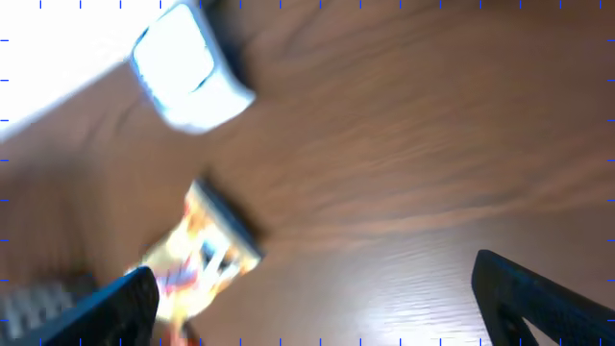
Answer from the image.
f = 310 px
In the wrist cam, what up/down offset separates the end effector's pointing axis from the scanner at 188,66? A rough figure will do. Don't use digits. thirty-five millimetres up
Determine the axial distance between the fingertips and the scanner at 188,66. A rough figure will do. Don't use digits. two hundred eighty-four millimetres
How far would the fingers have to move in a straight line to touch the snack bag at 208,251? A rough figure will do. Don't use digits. three hundred three millimetres
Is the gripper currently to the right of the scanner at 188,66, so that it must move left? yes
